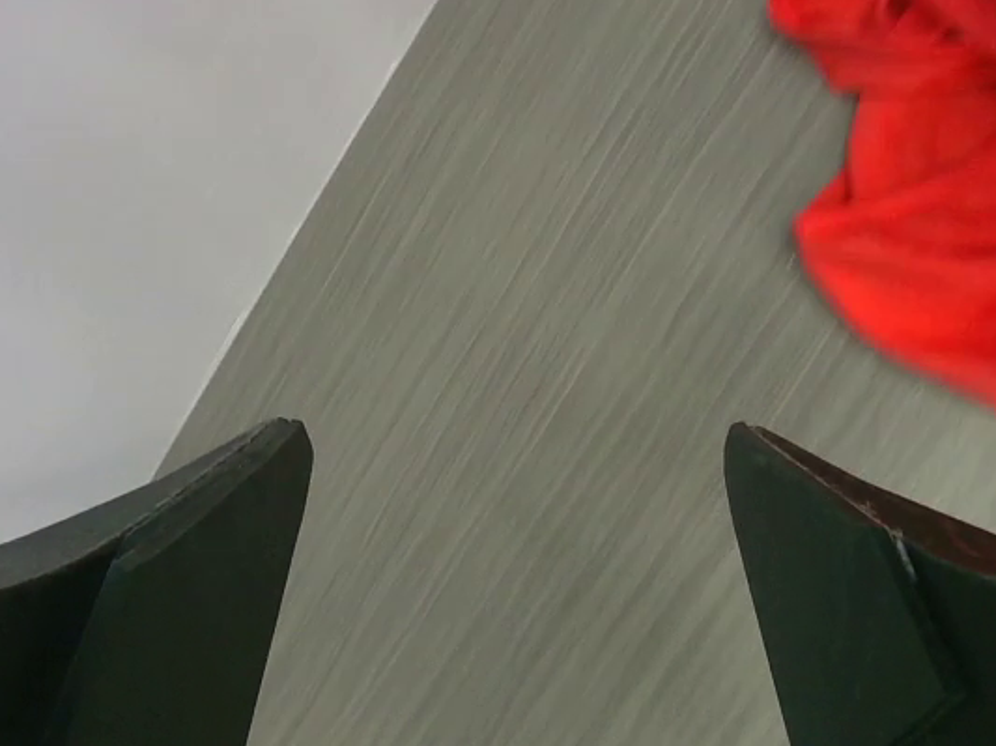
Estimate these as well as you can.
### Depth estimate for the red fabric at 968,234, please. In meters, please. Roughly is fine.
Depth: 0.29 metres.

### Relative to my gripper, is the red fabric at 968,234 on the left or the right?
Right for the red fabric at 968,234.

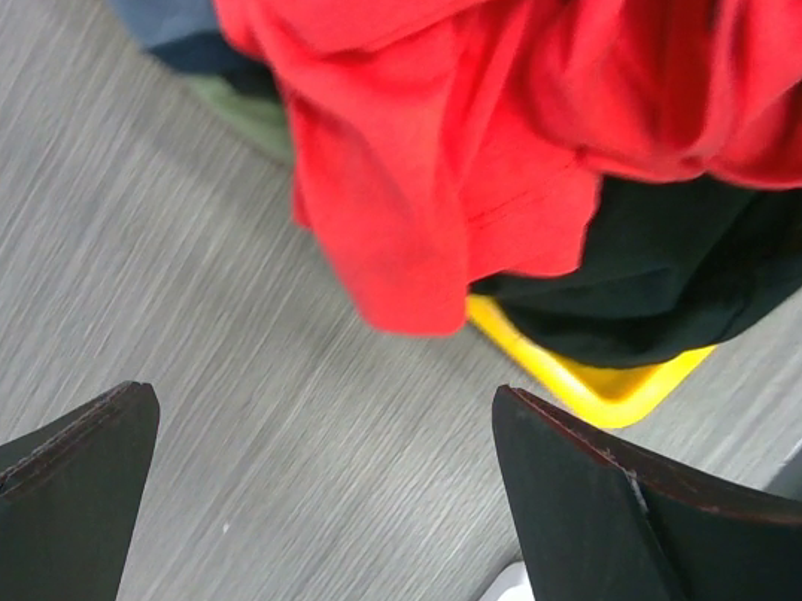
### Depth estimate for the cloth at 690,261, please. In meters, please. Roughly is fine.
Depth: 0.21 metres.

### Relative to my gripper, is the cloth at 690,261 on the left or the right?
Right for the cloth at 690,261.

